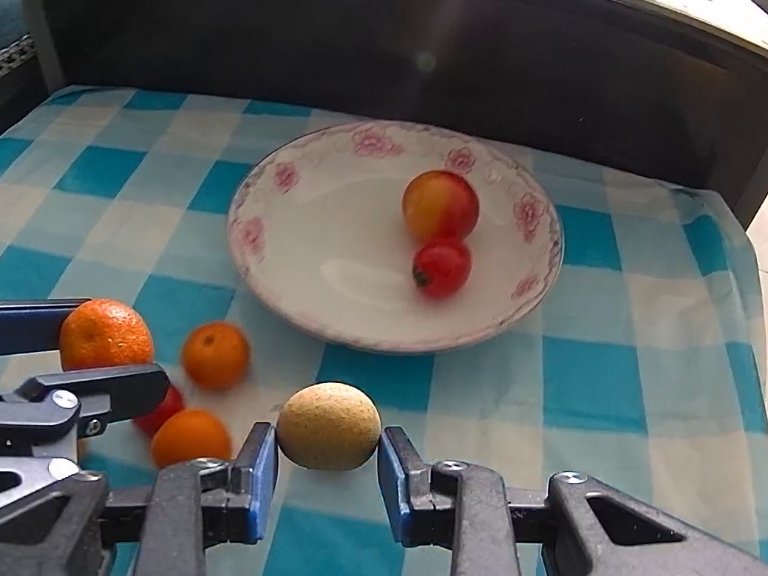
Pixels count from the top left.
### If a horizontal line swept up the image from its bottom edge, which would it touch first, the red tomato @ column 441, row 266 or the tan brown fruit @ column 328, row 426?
the tan brown fruit

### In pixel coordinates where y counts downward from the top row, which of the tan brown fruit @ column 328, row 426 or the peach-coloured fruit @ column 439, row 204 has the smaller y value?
the peach-coloured fruit

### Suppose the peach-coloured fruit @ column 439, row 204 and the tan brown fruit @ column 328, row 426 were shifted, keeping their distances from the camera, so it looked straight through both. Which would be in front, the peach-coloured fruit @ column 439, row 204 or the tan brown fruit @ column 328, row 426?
the tan brown fruit

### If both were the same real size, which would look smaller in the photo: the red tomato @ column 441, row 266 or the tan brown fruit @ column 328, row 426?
the red tomato

